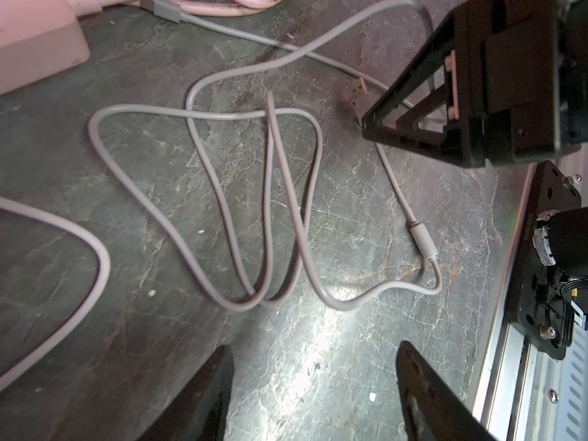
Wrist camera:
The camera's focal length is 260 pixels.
Which horizontal and vertical shift centers the end effector on the pink power strip? Answer: Left: 13.6 cm, up: 10.0 cm
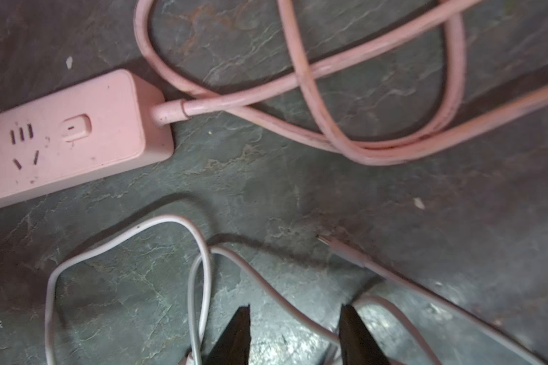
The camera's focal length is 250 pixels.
Which horizontal and vertical shift centers the end effector on the power strip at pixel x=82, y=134? Answer: Left: 10.9 cm, up: 5.2 cm
